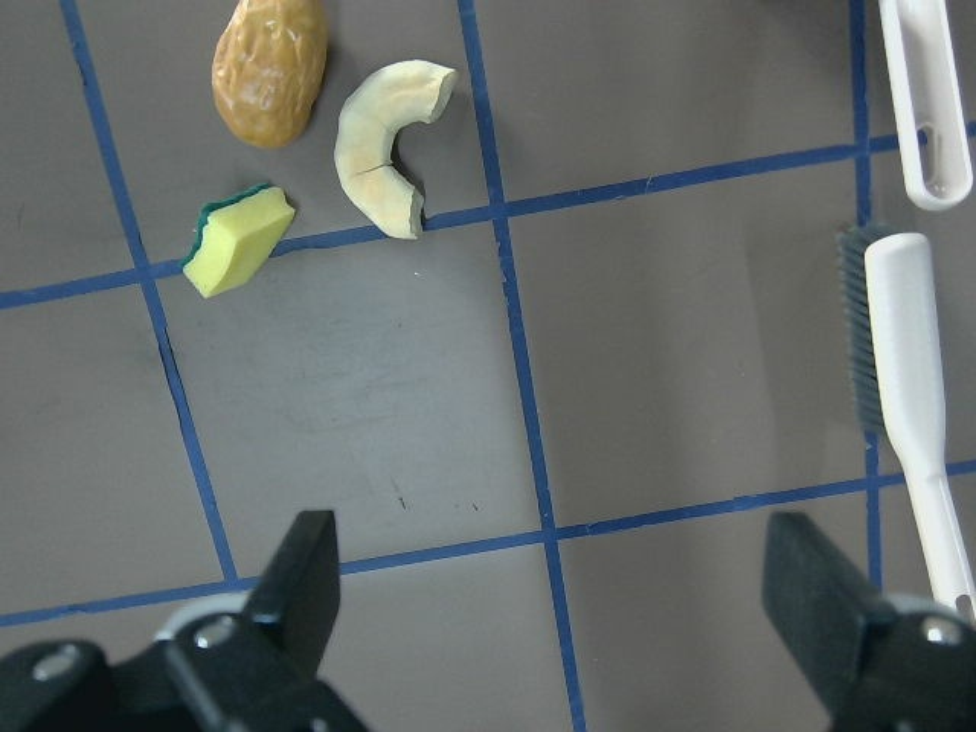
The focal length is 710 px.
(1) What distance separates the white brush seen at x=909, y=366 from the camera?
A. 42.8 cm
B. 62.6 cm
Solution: A. 42.8 cm
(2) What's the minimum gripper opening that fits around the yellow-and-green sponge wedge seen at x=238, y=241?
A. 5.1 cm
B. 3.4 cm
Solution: A. 5.1 cm
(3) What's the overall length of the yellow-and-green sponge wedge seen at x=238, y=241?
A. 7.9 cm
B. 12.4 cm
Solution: A. 7.9 cm
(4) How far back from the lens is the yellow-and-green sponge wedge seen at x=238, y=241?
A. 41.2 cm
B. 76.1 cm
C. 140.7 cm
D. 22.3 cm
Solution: A. 41.2 cm
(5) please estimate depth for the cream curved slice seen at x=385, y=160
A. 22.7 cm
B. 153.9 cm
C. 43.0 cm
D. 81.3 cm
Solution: C. 43.0 cm
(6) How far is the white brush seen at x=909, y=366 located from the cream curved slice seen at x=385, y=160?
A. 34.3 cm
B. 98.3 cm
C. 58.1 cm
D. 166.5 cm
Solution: A. 34.3 cm
